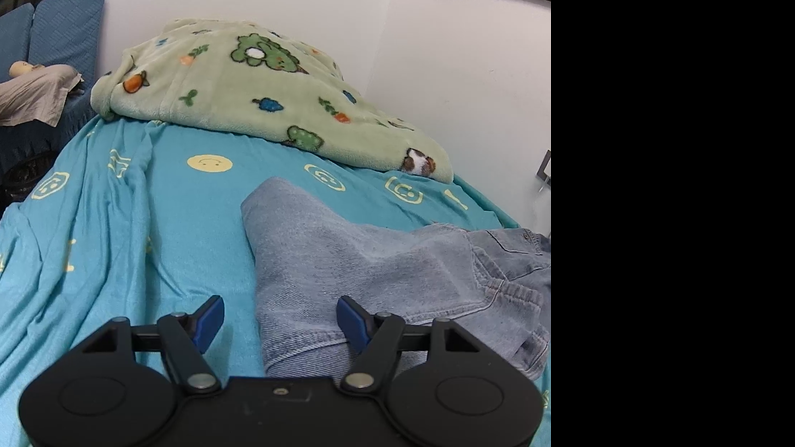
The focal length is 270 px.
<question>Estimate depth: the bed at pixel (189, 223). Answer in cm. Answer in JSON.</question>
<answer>{"estimate_cm": 26.9}</answer>
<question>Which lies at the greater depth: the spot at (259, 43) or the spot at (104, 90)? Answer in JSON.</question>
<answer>{"estimate": "spot at (259, 43)"}</answer>
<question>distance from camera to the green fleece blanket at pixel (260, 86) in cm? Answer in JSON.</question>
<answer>{"estimate_cm": 52.2}</answer>
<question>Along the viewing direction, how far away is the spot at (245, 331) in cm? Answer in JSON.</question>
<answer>{"estimate_cm": 18.3}</answer>
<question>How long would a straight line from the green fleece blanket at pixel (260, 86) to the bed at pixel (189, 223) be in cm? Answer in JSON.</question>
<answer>{"estimate_cm": 39.1}</answer>
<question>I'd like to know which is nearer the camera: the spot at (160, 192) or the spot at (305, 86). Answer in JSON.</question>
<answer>{"estimate": "spot at (160, 192)"}</answer>
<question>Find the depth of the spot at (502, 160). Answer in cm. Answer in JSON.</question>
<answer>{"estimate_cm": 55.8}</answer>
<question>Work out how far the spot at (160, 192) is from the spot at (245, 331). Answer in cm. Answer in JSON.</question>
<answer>{"estimate_cm": 20.5}</answer>
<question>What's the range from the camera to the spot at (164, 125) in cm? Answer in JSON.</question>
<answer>{"estimate_cm": 47.7}</answer>
